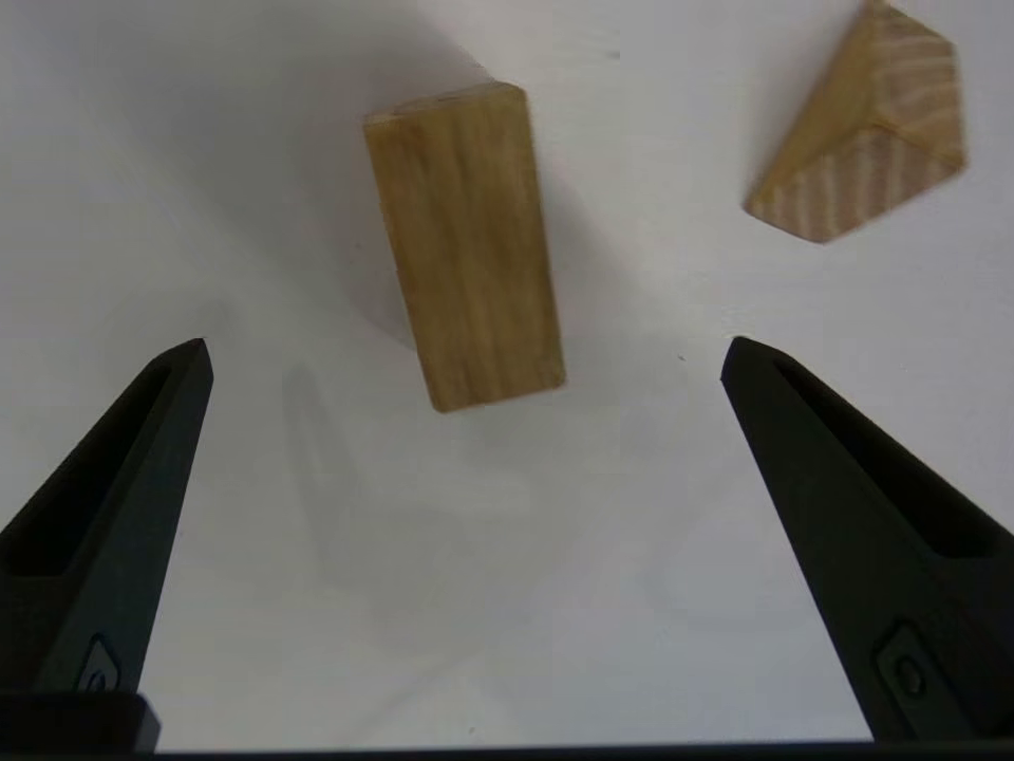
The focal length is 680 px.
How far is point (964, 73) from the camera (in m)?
0.157
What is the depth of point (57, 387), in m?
0.167
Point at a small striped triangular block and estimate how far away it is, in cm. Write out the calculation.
Position in the image: (875, 146)
Edges: (808, 102), (941, 181)
Size in pixels = √((941 − 808)² + (181 − 102)²) = 155 px
Real size ≈ 3.2 cm
Distance from the camera = focal length × real size / size in pixels = 680 × 3.2 / 155 = 14.0 cm
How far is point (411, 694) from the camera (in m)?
0.232
